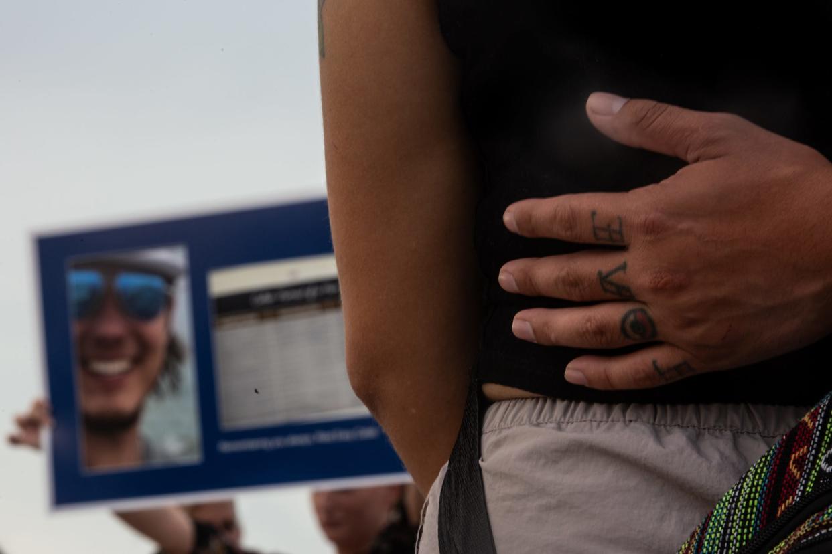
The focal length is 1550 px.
The length of the photograph of smiling man at (133, 358) is about 0.32 m.
The true width of the photograph of smiling man at (133, 358) is 0.18 m.
Comparing how far the elastic waistband at (645, 415) and the photograph of smiling man at (133, 358) are from the camera, the farther is the photograph of smiling man.
From where the picture was taken, the poster at (199, 360) is about 2.32 m away.
